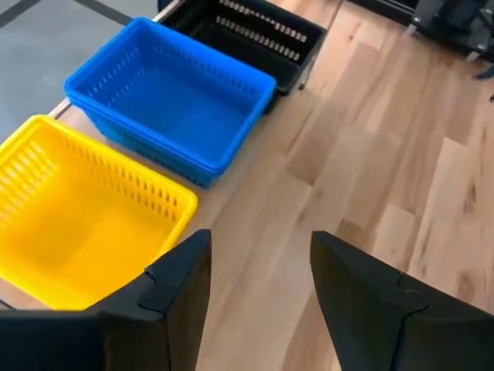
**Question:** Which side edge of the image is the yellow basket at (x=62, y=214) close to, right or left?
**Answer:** Left.

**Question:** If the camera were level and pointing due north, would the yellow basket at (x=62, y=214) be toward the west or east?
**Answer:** West.

